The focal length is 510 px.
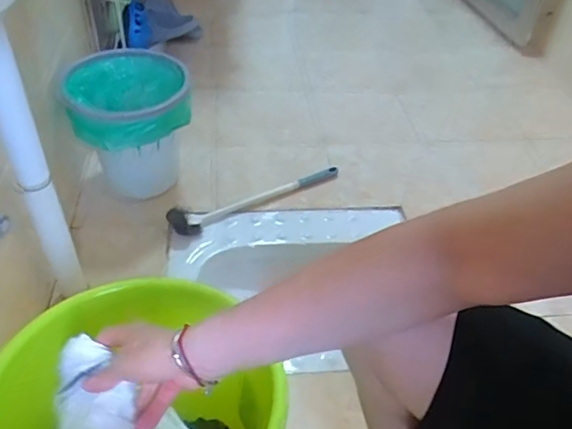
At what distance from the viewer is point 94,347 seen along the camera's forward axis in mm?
484

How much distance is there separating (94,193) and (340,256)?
32.90 inches

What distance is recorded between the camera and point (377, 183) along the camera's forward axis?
1.299 m

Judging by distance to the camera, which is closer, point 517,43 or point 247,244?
point 247,244

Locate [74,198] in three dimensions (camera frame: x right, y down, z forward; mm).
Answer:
(-453, -35, 1082)

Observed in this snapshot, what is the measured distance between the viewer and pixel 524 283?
328 millimetres

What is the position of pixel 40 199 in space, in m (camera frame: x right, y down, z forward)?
(-0.388, -0.023, 0.800)

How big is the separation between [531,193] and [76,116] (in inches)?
35.62

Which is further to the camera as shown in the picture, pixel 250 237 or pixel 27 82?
pixel 250 237

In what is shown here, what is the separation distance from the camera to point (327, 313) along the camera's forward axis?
392 mm

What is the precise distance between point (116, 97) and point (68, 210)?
29.9 centimetres

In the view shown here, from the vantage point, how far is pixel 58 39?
115.6 centimetres

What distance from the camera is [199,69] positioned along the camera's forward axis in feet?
5.520

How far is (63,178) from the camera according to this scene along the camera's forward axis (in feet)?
3.490

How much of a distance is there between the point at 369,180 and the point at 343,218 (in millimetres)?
169

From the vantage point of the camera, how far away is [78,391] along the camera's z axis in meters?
0.480

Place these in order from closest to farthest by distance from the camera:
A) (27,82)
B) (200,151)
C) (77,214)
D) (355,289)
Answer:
(355,289), (27,82), (77,214), (200,151)

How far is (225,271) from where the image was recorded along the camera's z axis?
1088mm

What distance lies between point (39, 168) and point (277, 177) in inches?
28.05

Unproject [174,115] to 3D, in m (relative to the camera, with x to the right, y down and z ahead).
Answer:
(-0.228, -0.202, 1.032)

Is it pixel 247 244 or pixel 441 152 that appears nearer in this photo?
pixel 247 244

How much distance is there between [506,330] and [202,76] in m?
1.440

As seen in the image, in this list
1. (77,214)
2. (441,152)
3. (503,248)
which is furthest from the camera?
(441,152)
